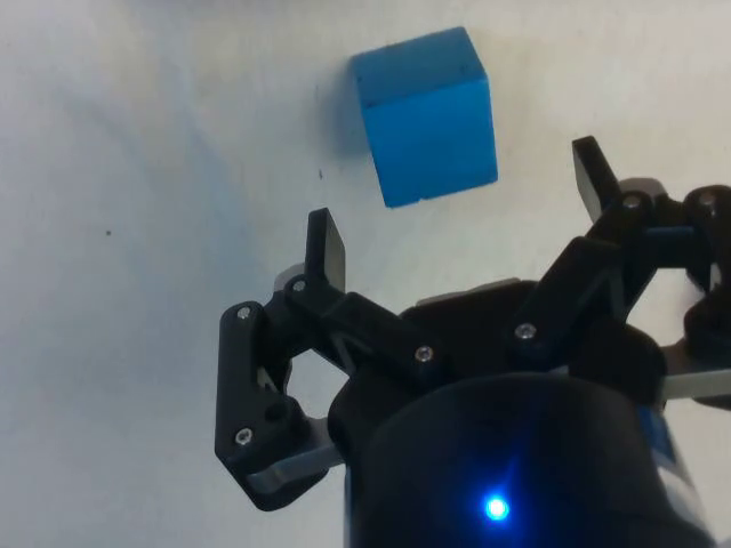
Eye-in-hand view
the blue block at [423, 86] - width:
0.049 meters
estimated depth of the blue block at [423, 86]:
0.268 meters
